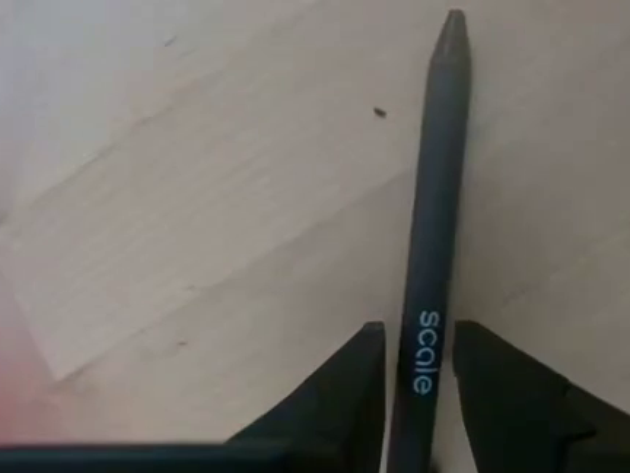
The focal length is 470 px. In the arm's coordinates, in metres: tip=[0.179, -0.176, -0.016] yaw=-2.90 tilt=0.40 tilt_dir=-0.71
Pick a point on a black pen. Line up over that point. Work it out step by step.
Black pen: at (432, 219)
Spot straight below the gripper: (432, 341)
Offset right in the picture ≈ 0.001 m
Offset up in the picture ≈ 0.028 m
Picture right, in the arm's axes = (cos(yaw), sin(yaw)) = (cos(-2.90), sin(-2.90)) = (-0.971, -0.239)
Picture up, in the arm's axes = (-sin(yaw), cos(yaw)) = (0.239, -0.971)
Move = offset right × picture right + offset up × picture up = 0.001 × (-0.971, -0.239) + 0.028 × (0.239, -0.971) = (0.006, -0.027) m
New position = tip + move = (0.179, -0.176) + (0.006, -0.027) = (0.185, -0.203) m
Distance to move = √(0.006² + (-0.027)²) = 0.028 m
Lined up already (within 0.02 m)? 0.028 ≥ 0.02, so no
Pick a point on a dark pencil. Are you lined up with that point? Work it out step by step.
Dark pencil: at (429, 278)
Spot straight below the gripper: (432, 341)
Offset right in the picture ≈ 0.001 m
Offset up in the picture ≈ 0.015 m
Picture right, in the arm's axes = (cos(yaw), sin(yaw)) = (cos(-2.90), sin(-2.90)) = (-0.971, -0.239)
Picture up, in the arm's axes = (-sin(yaw), cos(yaw)) = (0.239, -0.971)
Move = offset right × picture right + offset up × picture up = 0.001 × (-0.971, -0.239) + 0.015 × (0.239, -0.971) = (0.003, -0.015) m
New position = tip + move = (0.179, -0.176) + (0.003, -0.015) = (0.182, -0.191) m
Distance to move = √(0.003² + (-0.015)²) = 0.015 m
Lined up (within 0.02 m)? 0.015 < 0.02, so yes
